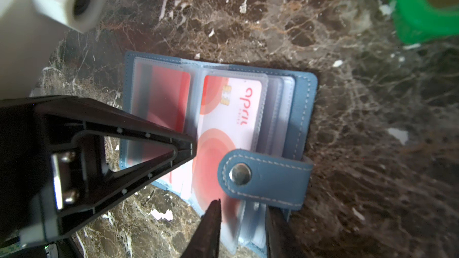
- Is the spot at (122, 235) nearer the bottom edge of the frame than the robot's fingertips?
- yes
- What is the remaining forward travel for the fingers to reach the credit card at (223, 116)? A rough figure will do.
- about 4 centimeters
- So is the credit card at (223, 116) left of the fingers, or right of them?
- left
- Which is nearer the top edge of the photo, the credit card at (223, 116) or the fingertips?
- the credit card at (223, 116)
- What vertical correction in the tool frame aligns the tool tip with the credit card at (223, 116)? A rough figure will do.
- up: 3 centimeters
